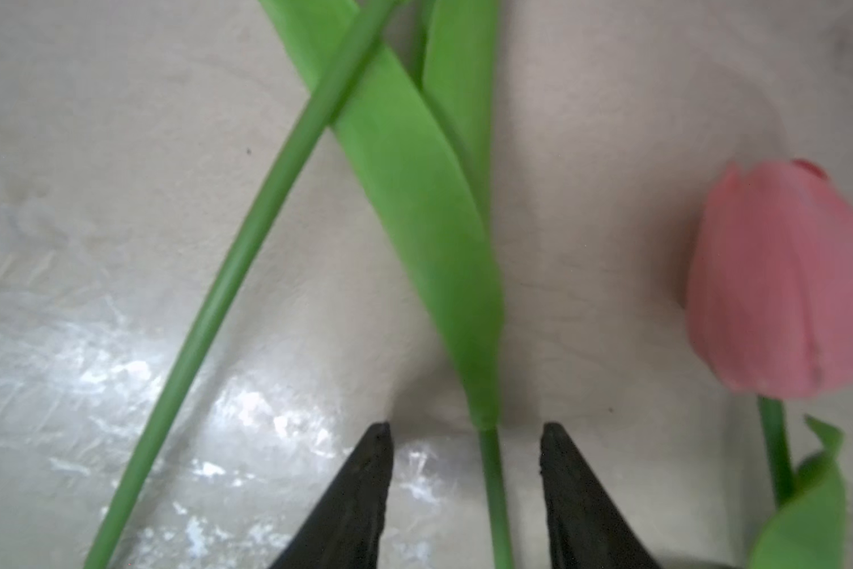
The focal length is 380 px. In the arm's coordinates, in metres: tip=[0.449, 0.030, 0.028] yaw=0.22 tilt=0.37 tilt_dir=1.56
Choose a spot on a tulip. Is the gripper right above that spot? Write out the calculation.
Tulip: at (780, 277)
Spot straight below the gripper: (459, 431)
Error right in the image ≈ 0.057 m
Error up in the image ≈ 0.045 m
Image right, in the arm's axes = (cos(yaw), sin(yaw)) = (cos(0.22), sin(0.22)) = (0.976, 0.218)
Image up, in the arm's axes = (-sin(yaw), cos(yaw)) = (-0.218, 0.976)
Move = error right × image right + error up × image up = 0.057 × (0.976, 0.218) + 0.045 × (-0.218, 0.976) = (0.046, 0.056) m
Target = tip + move = (0.449, 0.030) + (0.046, 0.056) = (0.495, 0.086) m
Distance to move = √(0.046² + 0.056²) = 0.072 m
Lined up (within 0.02 m)? 0.072 ≥ 0.02, so no
